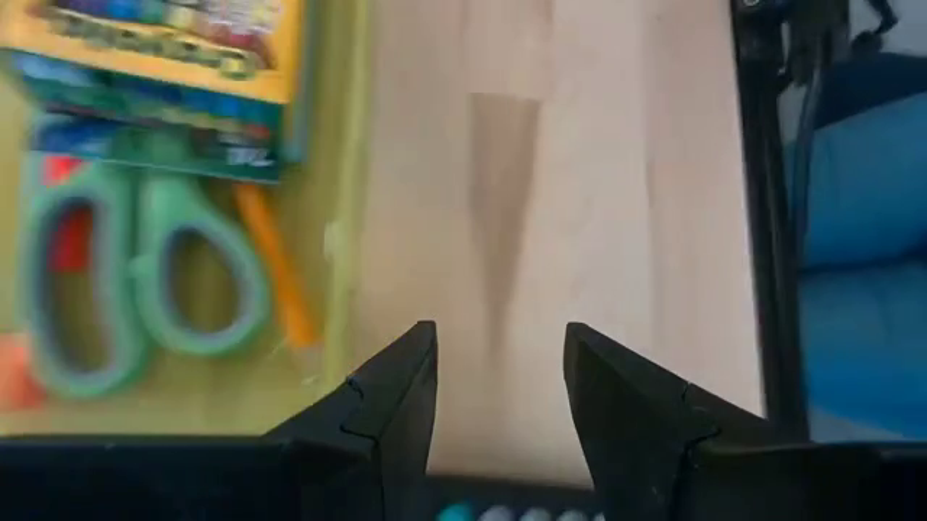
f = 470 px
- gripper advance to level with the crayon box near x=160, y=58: 55 millimetres
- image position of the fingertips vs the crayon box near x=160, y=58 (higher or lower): lower
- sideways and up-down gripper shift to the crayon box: left 102 millimetres; up 66 millimetres
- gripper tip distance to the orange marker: 112 millimetres
